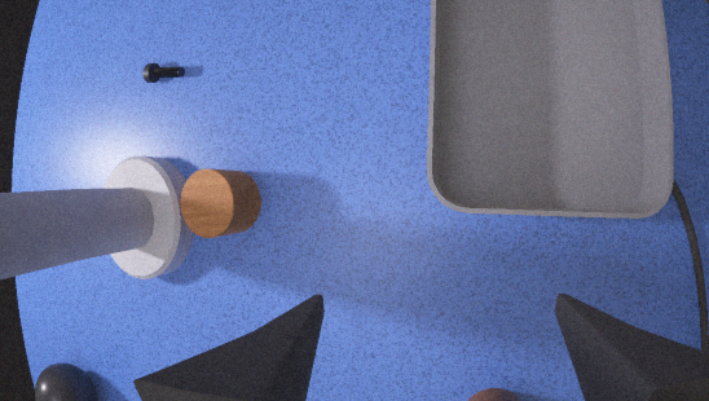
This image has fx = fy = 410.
- distant one of the cylinder at (x=220, y=202), the ball at (x=66, y=396): ball
- distance camera to the tray at (x=546, y=57) (inches): 8.2
- the bolt at (x=159, y=73) vs the spot at (x=86, y=330) farther: spot at (x=86, y=330)
- depth at the spot at (x=104, y=170) (inches): 12.0
